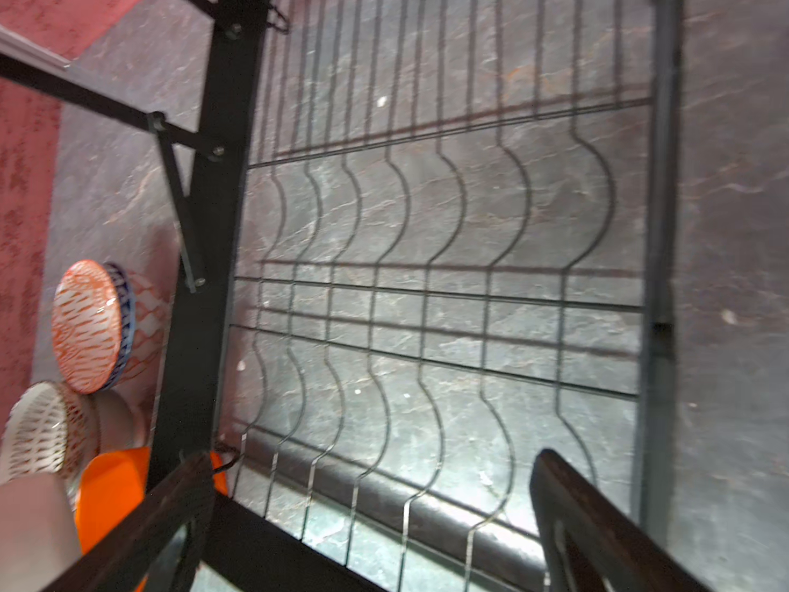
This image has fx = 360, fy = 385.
If an object at the centre and the red-orange patterned bowl at (x=89, y=325) were listed from right to left, would the red-orange patterned bowl at (x=89, y=325) be listed after or before the centre object?
=> after
Which side of the red-orange patterned bowl at (x=89, y=325) do I nudge, right or left, so it ends up closer to the middle of the image?
=> left
Should a planner that only sees the left half of the picture be able to grasp the black patterned bowl at (x=36, y=434)?
=> yes
If something struck the black patterned bowl at (x=36, y=434) on its left as seen in the photo, would the black patterned bowl at (x=36, y=434) move toward the edge or the middle of the frame?
=> the middle
